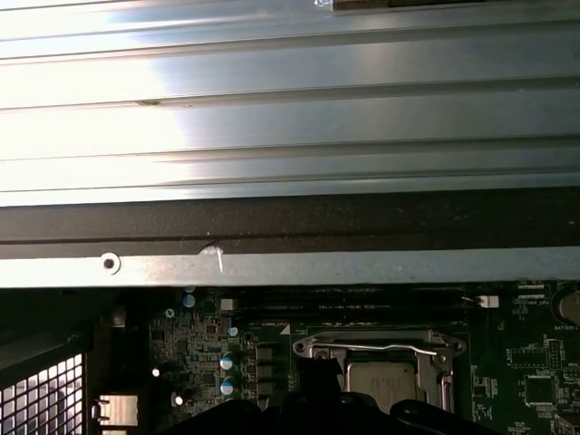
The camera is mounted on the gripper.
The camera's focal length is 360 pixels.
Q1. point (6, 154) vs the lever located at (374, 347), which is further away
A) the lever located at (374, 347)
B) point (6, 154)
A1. B

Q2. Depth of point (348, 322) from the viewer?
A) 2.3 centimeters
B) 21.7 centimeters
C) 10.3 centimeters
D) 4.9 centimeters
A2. B

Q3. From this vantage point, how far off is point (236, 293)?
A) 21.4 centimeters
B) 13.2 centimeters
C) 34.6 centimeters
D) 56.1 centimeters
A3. A

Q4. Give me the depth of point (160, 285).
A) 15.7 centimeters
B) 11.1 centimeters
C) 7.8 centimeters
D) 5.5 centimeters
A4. C

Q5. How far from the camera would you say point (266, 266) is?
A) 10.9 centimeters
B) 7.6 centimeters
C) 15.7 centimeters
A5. B

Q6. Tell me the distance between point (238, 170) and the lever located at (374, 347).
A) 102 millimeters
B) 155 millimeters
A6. B

